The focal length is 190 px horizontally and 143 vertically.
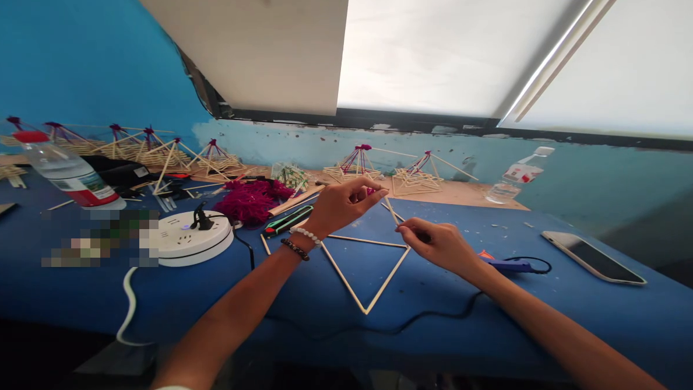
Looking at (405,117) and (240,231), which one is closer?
(240,231)

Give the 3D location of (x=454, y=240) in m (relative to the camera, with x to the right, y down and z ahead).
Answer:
(0.155, 0.087, 0.284)

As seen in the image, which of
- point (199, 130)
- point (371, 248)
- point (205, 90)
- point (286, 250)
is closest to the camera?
point (286, 250)

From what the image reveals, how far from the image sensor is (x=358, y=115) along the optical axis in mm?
668

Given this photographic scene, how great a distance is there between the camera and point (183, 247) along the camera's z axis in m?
0.270

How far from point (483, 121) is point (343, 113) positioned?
499mm

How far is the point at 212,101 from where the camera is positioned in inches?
24.42

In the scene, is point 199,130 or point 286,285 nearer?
point 286,285

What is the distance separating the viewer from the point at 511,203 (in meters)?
0.693

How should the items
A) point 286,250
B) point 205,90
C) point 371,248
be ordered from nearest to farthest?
point 286,250 < point 371,248 < point 205,90

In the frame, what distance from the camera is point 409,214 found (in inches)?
20.61

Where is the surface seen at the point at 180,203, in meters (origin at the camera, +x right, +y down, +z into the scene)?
(-0.445, 0.031, 0.453)

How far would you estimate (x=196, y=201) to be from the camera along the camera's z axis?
0.470 m

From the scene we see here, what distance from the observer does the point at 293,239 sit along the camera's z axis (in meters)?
0.262

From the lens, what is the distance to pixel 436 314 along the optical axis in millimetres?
278

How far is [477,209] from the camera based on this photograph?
614 mm

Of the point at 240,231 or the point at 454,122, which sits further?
the point at 454,122

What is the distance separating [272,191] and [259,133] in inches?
15.19

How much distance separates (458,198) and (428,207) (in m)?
0.172

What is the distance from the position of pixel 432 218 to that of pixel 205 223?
53.0 cm

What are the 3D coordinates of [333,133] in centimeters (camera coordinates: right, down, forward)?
(-5.2, -30.5, 70.9)

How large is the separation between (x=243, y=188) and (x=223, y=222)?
0.123 m

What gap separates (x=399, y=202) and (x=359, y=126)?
1.306 feet
